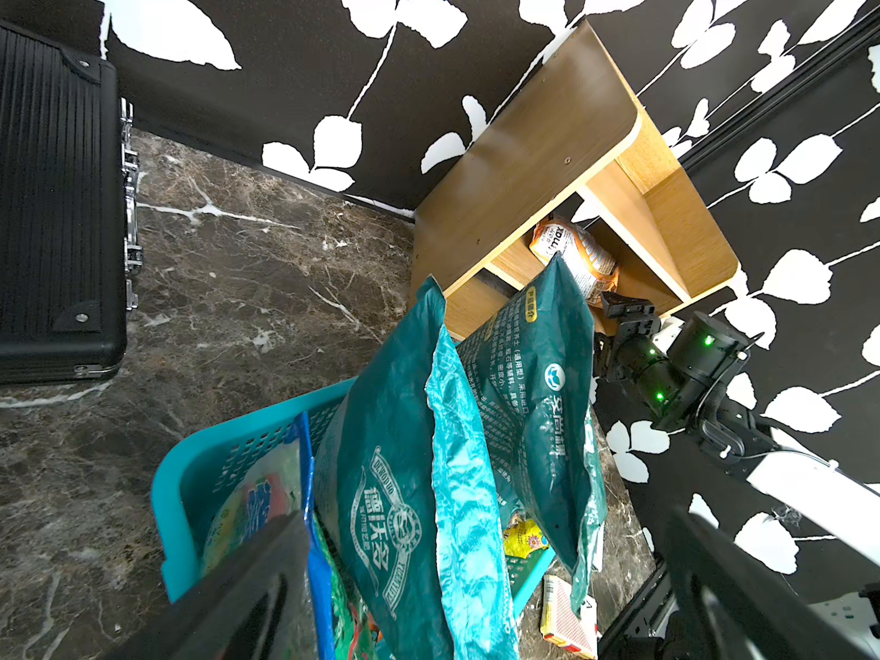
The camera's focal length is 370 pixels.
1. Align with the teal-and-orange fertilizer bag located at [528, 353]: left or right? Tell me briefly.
Right, as far as I can tell.
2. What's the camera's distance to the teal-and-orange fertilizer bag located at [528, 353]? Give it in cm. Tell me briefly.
Its depth is about 27.2 cm.
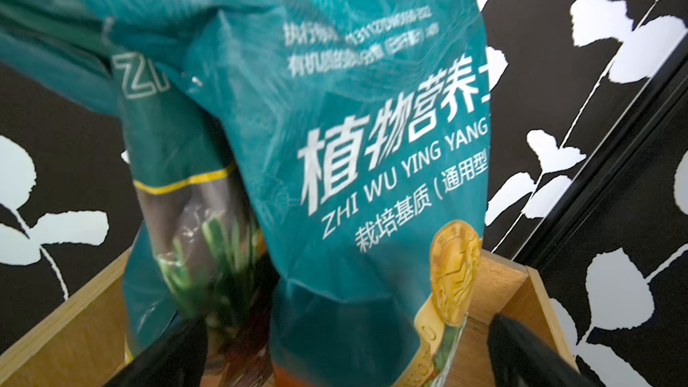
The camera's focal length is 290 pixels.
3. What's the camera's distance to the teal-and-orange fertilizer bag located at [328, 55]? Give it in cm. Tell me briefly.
Its depth is about 8.3 cm.
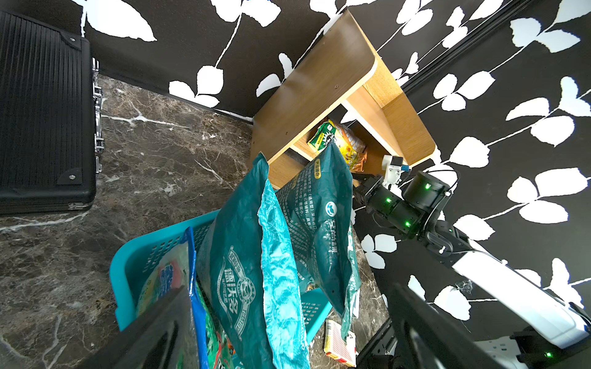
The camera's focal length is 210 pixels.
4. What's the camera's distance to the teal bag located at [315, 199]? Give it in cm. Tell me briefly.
Its depth is about 21.0 cm.
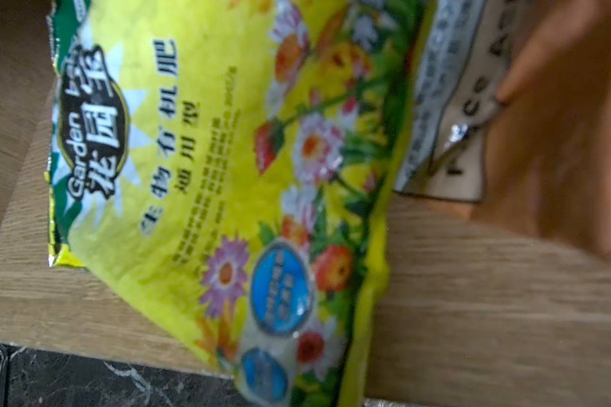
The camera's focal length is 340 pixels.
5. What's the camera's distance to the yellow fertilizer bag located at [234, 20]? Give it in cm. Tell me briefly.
Its depth is about 7.5 cm.
